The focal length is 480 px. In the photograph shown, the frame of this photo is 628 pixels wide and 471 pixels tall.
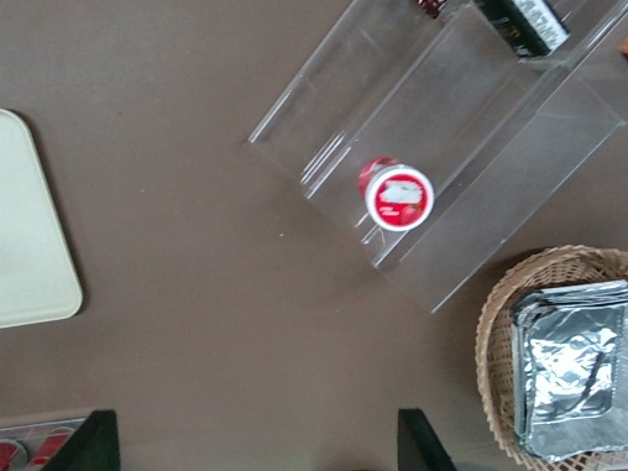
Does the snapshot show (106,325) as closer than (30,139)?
No

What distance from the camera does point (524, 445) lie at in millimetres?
590

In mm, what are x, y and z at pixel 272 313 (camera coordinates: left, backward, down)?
(54, -616, 101)

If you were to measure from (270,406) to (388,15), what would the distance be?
0.51 m

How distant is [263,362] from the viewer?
637mm

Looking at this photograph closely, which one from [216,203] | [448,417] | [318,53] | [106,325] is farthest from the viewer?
[448,417]

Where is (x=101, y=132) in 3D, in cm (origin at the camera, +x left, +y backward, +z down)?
(24.5, -54.0, -11.9)

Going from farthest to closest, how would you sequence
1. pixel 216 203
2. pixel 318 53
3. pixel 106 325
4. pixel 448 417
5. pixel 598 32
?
1. pixel 448 417
2. pixel 106 325
3. pixel 216 203
4. pixel 318 53
5. pixel 598 32

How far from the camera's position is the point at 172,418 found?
0.66 m

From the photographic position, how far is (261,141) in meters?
0.55

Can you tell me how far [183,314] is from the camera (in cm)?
61.2

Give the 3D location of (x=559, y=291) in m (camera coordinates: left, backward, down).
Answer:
(-0.274, -0.542, 0.063)

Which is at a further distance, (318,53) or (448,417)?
(448,417)

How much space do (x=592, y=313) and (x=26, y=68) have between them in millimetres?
702

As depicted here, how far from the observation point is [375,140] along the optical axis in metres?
0.55

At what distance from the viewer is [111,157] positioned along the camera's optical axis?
550mm

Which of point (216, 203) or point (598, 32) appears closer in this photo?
point (598, 32)

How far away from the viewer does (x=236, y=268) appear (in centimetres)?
59.6

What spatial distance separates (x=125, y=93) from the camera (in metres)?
0.53

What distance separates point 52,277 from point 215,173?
0.25 meters

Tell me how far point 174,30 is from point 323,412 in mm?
521

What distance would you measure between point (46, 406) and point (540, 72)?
0.73 metres

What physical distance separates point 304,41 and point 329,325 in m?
0.35
